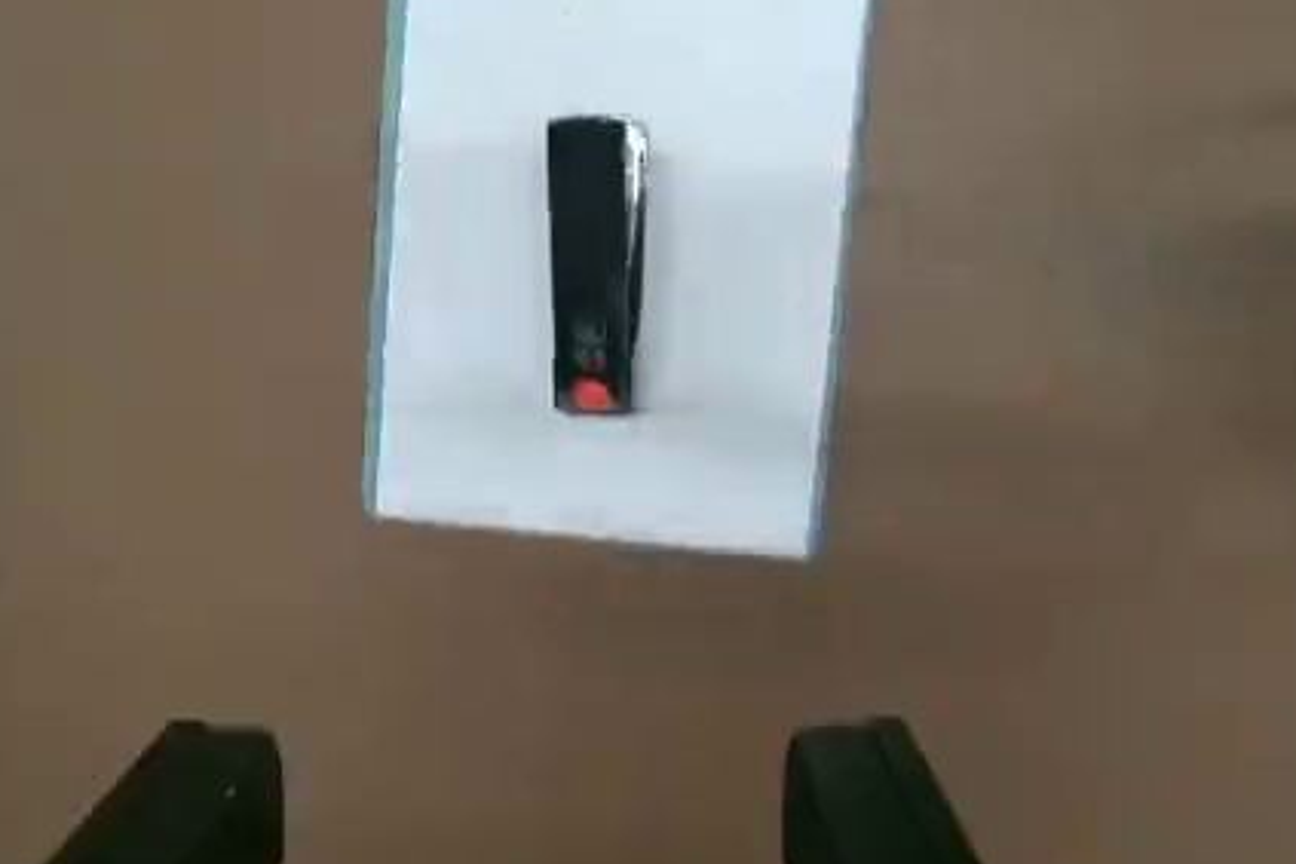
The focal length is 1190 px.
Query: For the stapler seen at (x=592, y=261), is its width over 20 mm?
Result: yes
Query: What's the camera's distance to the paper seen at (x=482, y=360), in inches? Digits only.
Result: 22.4
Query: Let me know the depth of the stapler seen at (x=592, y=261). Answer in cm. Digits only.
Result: 51.0
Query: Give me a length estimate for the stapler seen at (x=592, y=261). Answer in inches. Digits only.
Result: 5.0
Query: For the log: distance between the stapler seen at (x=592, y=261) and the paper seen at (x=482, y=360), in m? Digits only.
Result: 0.090
